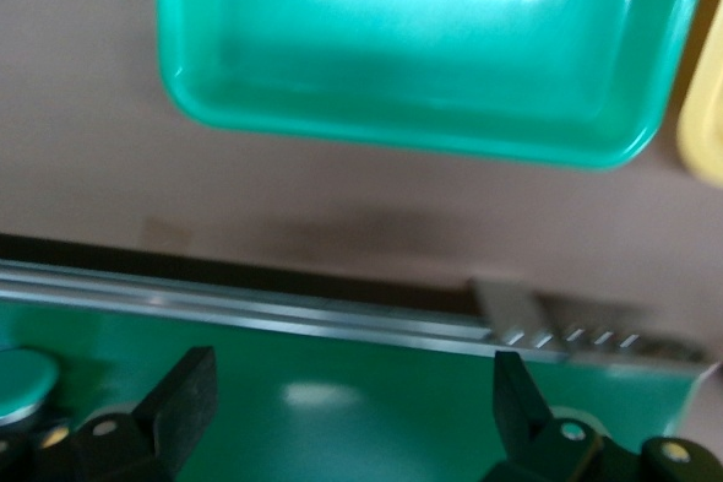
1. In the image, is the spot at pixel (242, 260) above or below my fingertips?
The spot at pixel (242, 260) appears above the fingertips in the image.
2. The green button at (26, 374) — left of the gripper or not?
Yes
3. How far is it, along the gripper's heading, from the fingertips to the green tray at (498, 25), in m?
Still 0.098 metres.
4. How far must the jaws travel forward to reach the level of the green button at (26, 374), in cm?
Close to 6.6 centimetres.
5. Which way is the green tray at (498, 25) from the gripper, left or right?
Looks like right.
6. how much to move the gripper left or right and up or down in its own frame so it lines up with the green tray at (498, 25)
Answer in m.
Shift 0.068 metres right and 0.135 metres up.
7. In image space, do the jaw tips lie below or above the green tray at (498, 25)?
In the camera image, the jaw tips are below the green tray at (498, 25).
